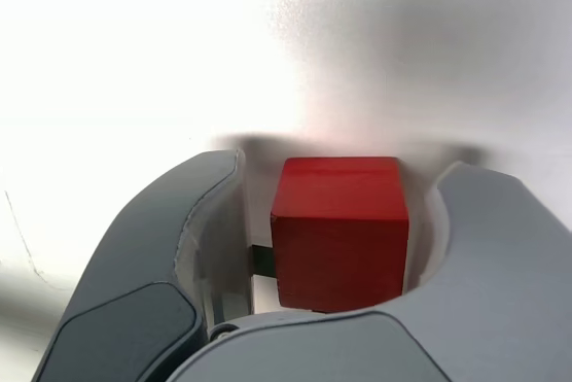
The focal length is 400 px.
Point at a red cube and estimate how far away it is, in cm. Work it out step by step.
Location: (340, 221)
Endpoints: (272, 234), (407, 234)
Apparent size = 407 - 272 = 135 px
True size: about 3.9 cm
Depth = focal length * true size / apparent size = 400 * 3.9 / 135 = 11.6 cm
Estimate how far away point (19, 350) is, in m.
0.286
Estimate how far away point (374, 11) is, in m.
0.121
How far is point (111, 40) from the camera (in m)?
0.145
